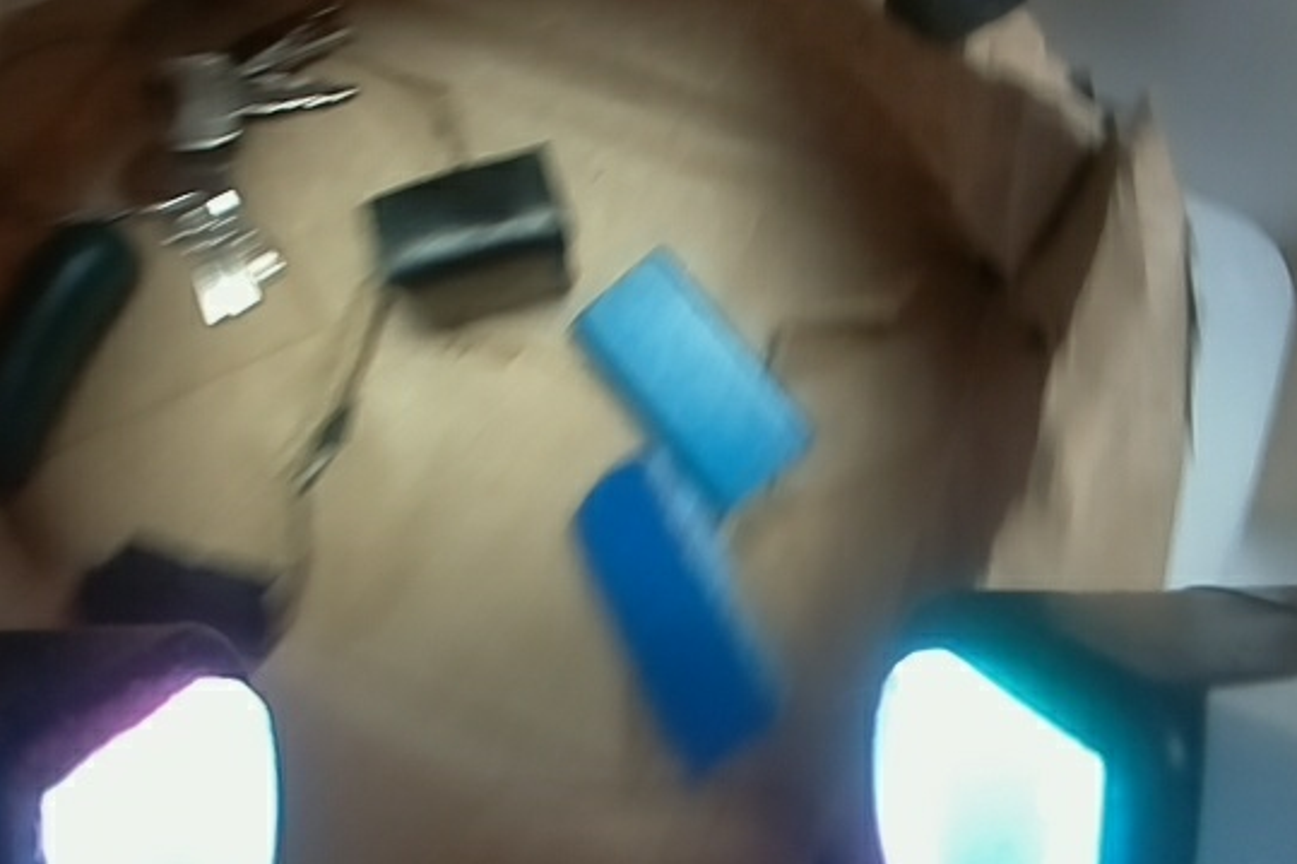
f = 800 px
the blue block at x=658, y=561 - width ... 32 mm
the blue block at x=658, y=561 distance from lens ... 209 mm
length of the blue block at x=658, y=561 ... 79 mm
